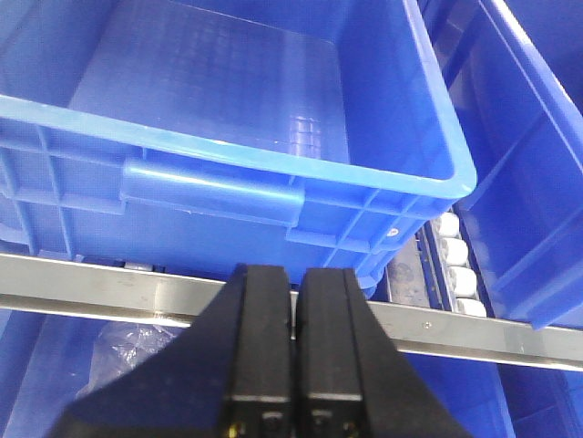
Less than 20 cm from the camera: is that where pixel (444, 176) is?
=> No.
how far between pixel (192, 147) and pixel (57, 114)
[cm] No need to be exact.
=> Around 7 cm.
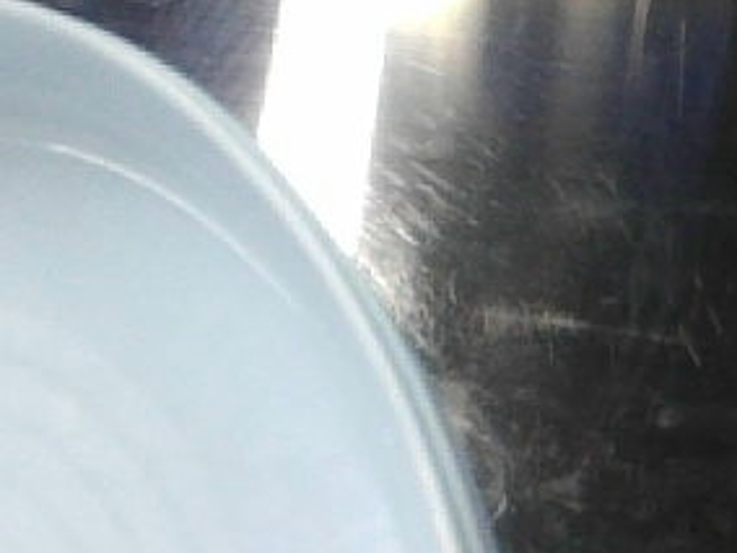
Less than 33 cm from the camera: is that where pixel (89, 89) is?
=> Yes.
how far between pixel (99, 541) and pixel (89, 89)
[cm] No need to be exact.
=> Around 5 cm.
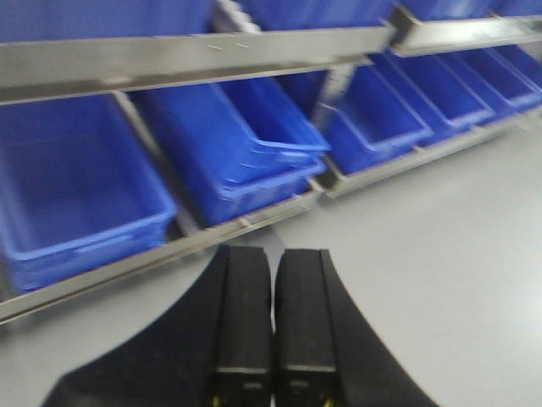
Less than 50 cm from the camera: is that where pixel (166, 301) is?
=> No.
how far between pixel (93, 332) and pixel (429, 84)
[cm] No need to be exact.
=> Around 155 cm.
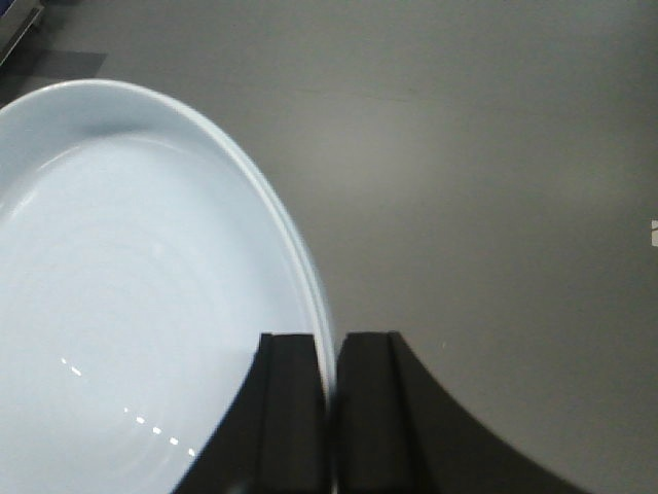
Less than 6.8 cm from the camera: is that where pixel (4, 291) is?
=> No.
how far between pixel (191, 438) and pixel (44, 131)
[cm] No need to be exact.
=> Around 10 cm.
